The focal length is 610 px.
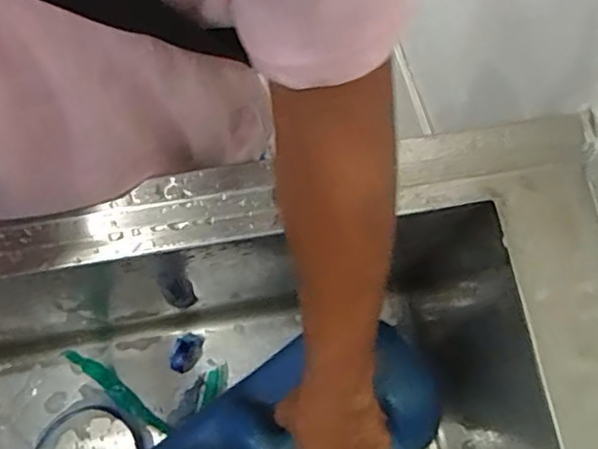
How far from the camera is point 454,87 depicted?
709mm

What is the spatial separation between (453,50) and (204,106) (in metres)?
0.375

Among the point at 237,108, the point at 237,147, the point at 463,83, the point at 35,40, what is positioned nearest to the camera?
the point at 35,40

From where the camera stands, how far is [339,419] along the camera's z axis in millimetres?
450

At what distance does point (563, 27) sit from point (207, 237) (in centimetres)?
31.3

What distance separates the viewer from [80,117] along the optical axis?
32.2 cm

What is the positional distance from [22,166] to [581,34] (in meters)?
0.391

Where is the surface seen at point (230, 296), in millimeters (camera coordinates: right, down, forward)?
(-91, 96, 807)

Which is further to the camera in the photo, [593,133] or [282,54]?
[593,133]

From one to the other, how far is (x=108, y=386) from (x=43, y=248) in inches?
15.20

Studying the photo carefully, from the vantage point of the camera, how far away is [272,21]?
265 mm

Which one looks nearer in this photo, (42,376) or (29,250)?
(29,250)

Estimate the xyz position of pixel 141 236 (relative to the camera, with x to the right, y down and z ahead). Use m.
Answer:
(-0.114, 0.008, 0.436)

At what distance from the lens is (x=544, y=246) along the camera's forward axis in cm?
44.0

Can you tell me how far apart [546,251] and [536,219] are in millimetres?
25

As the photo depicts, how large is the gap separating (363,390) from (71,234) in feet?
0.788

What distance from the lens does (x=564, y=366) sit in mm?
417

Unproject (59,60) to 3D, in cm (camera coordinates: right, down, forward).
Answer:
(-11.0, -7.5, 27.7)

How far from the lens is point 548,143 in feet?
1.499

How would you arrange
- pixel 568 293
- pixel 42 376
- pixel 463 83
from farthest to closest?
pixel 42 376, pixel 463 83, pixel 568 293

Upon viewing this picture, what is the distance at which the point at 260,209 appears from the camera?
0.448 m

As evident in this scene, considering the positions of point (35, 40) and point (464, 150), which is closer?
point (35, 40)

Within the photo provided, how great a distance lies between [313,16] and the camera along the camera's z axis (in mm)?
262
